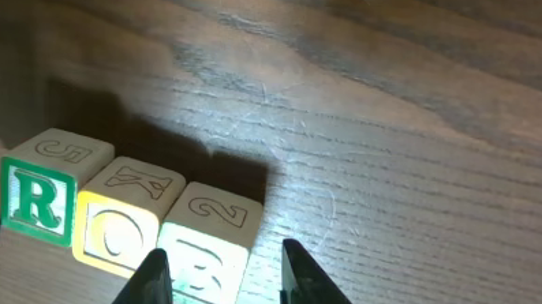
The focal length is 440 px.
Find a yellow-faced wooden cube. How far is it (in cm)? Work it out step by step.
Location: (127, 196)
Opposite edges: (94, 266), (144, 163)
Apparent span = √((144 - 94)² + (266 - 163)²) = 114 px
True span ≈ 4.1 cm
Distance from the camera = focal length · true span / apparent span = 440 · 4.1 / 114 = 15.8 cm
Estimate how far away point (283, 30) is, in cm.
14.6
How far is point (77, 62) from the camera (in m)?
0.17
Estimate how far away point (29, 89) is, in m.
0.18
